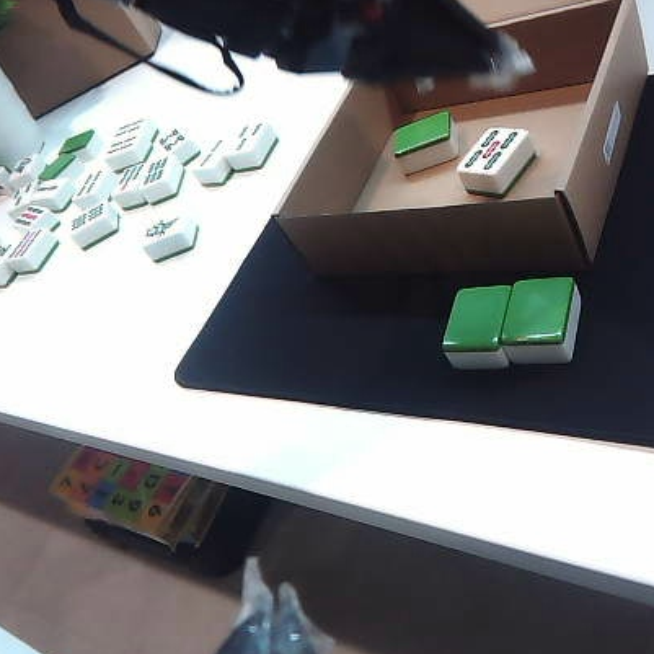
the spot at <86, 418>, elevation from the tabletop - 0.000 m.
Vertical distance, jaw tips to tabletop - 0.236 m.
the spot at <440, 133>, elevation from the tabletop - 0.026 m.
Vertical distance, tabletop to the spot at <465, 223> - 0.042 m.
